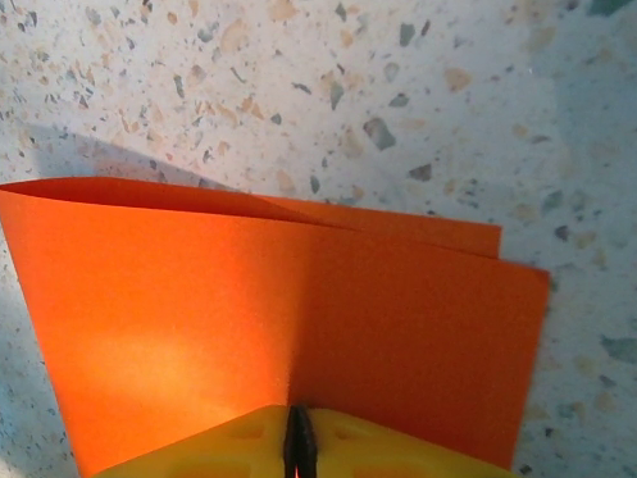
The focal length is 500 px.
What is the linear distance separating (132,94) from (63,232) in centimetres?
3.3

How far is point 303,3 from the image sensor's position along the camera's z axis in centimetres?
6.8

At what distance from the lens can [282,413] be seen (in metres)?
0.083

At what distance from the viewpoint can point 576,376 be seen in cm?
6.6

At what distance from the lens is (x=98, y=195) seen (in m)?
0.094

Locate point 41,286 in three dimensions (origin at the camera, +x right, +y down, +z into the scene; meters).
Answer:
(-0.062, 0.011, 0.109)

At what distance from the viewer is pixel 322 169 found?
2.92 inches

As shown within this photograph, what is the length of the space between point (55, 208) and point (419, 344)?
0.074m

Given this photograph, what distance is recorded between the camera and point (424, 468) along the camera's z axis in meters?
0.067

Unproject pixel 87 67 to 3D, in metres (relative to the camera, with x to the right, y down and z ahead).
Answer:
(-0.043, -0.032, 0.091)

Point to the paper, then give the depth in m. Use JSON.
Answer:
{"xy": [265, 315], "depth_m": 0.085}

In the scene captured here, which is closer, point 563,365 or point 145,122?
point 563,365

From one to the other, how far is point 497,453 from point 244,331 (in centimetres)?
4.4

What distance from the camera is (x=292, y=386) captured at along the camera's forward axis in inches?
3.44

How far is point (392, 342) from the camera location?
7.6 cm

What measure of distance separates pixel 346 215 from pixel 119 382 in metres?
0.070

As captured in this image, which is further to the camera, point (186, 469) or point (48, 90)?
point (48, 90)
